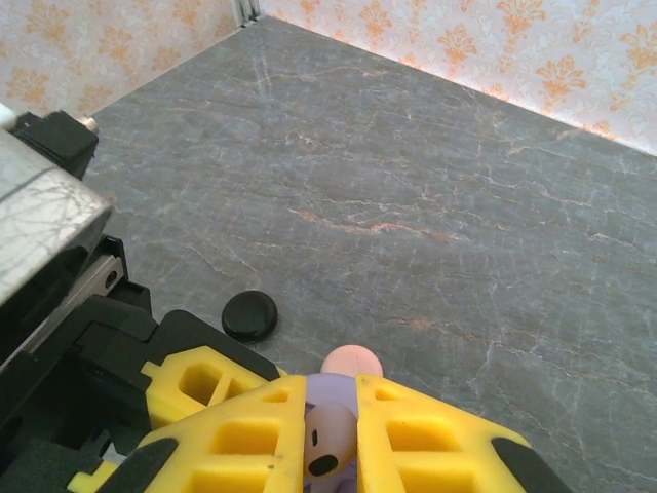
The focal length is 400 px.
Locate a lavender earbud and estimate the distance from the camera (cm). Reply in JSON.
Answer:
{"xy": [334, 445], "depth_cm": 8.5}

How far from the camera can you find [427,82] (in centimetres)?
57.0

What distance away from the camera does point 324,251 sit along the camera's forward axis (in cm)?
40.5

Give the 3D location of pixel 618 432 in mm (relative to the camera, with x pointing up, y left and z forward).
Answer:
(-139, -210, 292)

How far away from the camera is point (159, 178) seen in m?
0.485

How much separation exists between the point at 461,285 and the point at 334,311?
0.121m

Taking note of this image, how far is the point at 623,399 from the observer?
0.305 metres

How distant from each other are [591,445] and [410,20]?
556 mm

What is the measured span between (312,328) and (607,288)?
27.0 cm

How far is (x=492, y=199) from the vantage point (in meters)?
0.432

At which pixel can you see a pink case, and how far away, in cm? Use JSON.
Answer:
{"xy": [351, 359], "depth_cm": 31.8}

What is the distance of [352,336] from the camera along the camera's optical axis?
0.350 metres

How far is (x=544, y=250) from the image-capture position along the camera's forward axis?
1.280 feet

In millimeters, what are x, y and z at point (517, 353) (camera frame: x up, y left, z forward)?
(-92, -154, 331)

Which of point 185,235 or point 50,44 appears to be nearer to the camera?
point 185,235

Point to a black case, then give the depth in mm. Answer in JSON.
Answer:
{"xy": [252, 315], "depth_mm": 346}

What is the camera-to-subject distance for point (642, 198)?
1.381 feet

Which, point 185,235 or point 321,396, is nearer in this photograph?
point 321,396

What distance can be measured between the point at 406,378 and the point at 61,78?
2.132 feet

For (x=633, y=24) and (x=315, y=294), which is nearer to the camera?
(x=315, y=294)
